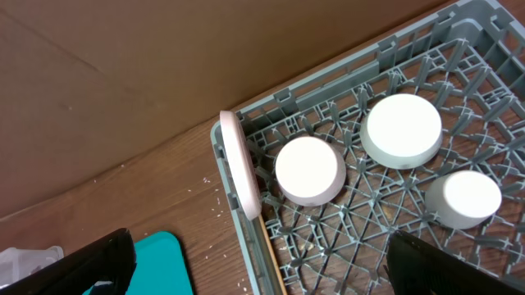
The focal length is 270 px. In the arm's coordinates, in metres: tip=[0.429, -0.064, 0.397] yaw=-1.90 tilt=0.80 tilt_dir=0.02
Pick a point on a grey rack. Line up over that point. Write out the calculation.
Grey rack: at (353, 238)
Where the gripper would land: (336, 234)
Offset right in the picture ≈ 0.026 m
Offset up in the picture ≈ -0.007 m
Picture right, in the arm's axes = (cos(yaw), sin(yaw)) = (cos(-1.90), sin(-1.90)) = (-0.323, -0.946)
Picture up, in the arm's axes = (-sin(yaw), cos(yaw)) = (0.946, -0.323)
Move = offset right · picture right + offset up · picture up = 0.026 · (-0.323, -0.946) + (-0.007) · (0.946, -0.323) = (-0.015, -0.022) m
Target = tip + move = (0.429, -0.064) + (-0.015, -0.022) = (0.414, -0.086) m
Length of the move = √((-0.015)² + (-0.022)²) = 0.027 m
Lined up to begin with (within 0.02 m)? 0.027 ≥ 0.02, so no
